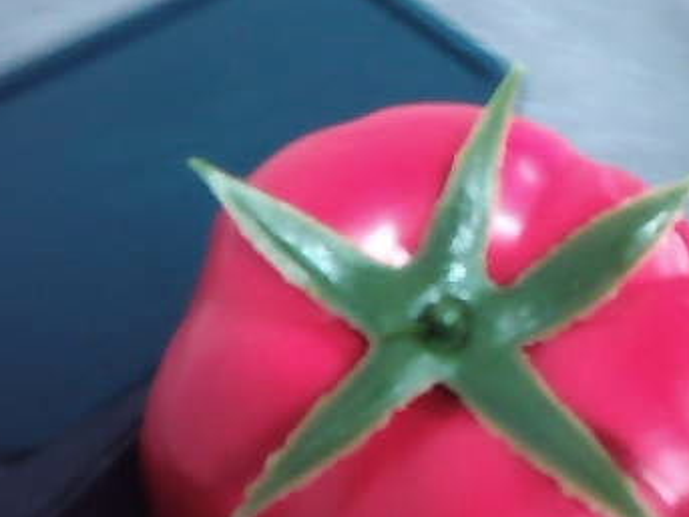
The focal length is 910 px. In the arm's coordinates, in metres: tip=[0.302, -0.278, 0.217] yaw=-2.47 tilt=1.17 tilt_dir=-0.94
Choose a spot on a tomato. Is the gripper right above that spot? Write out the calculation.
Tomato: at (461, 393)
Going straight down, the gripper lands at: (472, 391)
Gap right in the image ≈ -0.003 m
Gap up in the image ≈ -0.015 m
Image right, in the arm's axes = (cos(yaw), sin(yaw)) = (cos(-2.47), sin(-2.47)) = (-0.783, -0.622)
Image up, in the arm's axes = (-sin(yaw), cos(yaw)) = (0.622, -0.783)
Move = gap right * image right + gap up * image up = -0.003 * (-0.783, -0.622) + (-0.015) * (0.622, -0.783) = (-0.007, 0.014) m
Goal = tip + move = (0.302, -0.278) + (-0.007, 0.014) = (0.295, -0.264) m
Length of the move = sqrt((-0.007)^2 + 0.014^2) = 0.016 m
Lined up (within 0.02 m)? 0.016 < 0.02, so yes
